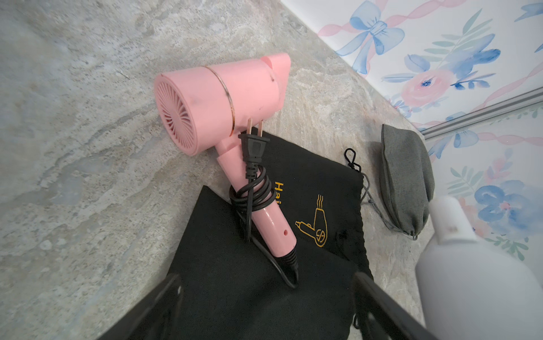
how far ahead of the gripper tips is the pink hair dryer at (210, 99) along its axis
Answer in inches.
3.8in.
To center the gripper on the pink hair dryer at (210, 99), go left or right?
That's left.
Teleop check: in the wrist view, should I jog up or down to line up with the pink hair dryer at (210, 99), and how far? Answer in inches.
Move 2.7in up.
